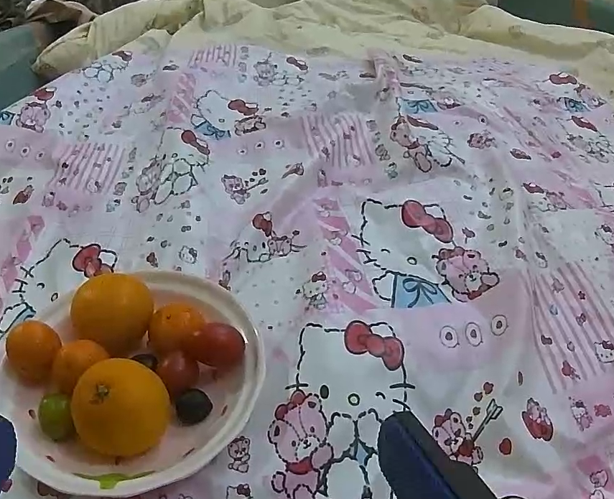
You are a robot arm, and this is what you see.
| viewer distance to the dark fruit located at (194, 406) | 26.3 centimetres |
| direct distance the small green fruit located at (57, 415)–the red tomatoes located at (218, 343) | 11.9 centimetres |
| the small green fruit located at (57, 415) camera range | 23.9 centimetres |
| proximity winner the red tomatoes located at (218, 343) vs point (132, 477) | point (132, 477) |
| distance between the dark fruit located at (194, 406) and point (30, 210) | 31.7 centimetres |
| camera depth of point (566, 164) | 49.5 centimetres |
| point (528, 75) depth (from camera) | 72.8 centimetres |
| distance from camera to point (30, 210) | 41.9 centimetres |
